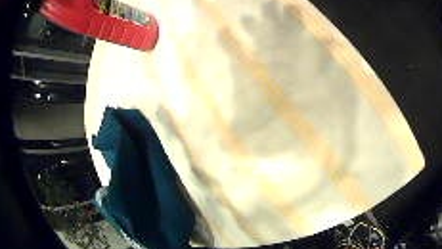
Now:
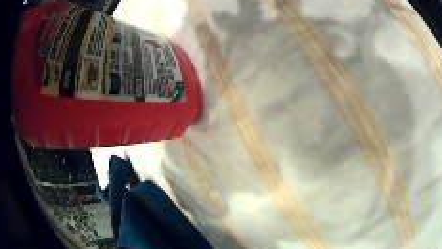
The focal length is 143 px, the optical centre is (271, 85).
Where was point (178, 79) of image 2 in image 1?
[147, 20]
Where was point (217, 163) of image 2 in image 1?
[161, 60]
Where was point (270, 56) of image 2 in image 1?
[183, 3]
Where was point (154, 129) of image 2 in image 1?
[134, 36]
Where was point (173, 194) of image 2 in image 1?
[142, 104]
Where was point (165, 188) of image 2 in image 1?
[138, 104]
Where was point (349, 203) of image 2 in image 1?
[210, 54]
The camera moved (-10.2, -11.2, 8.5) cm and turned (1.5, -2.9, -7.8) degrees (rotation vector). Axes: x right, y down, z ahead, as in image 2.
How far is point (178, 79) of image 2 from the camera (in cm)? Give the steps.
Match in image 1: (147, 20)
Lens distortion: too large to triangulate
Estimated depth: about 8.3 cm
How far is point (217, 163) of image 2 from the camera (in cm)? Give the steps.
Match in image 1: (161, 60)
Lens distortion: too large to triangulate
Estimated depth: about 9.7 cm
